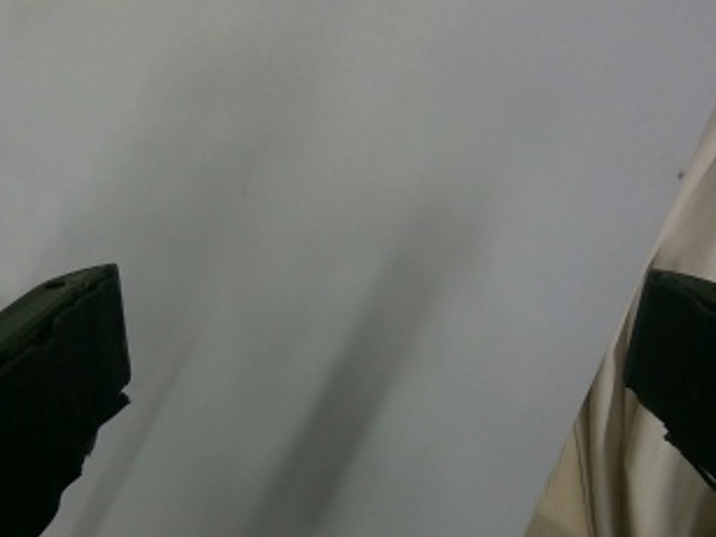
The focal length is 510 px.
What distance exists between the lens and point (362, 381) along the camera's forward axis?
18.8cm

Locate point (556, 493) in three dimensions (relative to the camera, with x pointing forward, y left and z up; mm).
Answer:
(239, -91, -104)

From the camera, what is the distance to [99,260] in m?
0.183

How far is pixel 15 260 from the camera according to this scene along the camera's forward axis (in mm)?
180

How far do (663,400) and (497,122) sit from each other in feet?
0.461

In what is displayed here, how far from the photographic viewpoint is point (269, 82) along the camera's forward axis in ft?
0.637

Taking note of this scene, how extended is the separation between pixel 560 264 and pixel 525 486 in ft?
0.275

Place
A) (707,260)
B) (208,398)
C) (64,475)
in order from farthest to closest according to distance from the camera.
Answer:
(707,260) > (208,398) > (64,475)

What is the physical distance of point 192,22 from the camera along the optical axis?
0.193 metres

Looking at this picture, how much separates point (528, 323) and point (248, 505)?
4.86 inches

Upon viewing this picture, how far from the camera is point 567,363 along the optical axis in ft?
0.643

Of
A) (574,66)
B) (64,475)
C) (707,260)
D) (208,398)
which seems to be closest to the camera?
(64,475)

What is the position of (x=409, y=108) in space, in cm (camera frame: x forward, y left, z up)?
(19.8, -2.0, 6.2)

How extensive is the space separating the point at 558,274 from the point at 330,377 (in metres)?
0.096

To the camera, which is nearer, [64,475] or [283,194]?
[64,475]

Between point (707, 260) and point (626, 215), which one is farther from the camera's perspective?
point (707, 260)

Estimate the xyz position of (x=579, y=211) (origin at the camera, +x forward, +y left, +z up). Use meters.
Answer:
(0.201, -0.086, 0.022)

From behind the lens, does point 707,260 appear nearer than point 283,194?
No

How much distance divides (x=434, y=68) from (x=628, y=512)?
8.41 inches

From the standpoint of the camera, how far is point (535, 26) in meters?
0.206

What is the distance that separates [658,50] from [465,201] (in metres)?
0.102

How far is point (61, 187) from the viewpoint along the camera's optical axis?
18.4 cm

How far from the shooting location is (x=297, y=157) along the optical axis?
0.632ft
